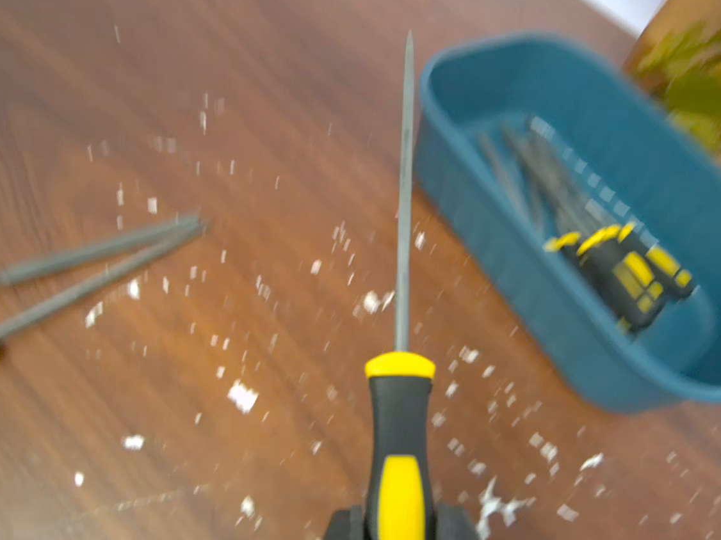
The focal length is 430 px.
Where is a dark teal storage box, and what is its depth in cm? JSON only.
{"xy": [718, 341], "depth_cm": 28.4}
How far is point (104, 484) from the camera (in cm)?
19.7
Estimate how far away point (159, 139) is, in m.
0.312
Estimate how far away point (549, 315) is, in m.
0.245
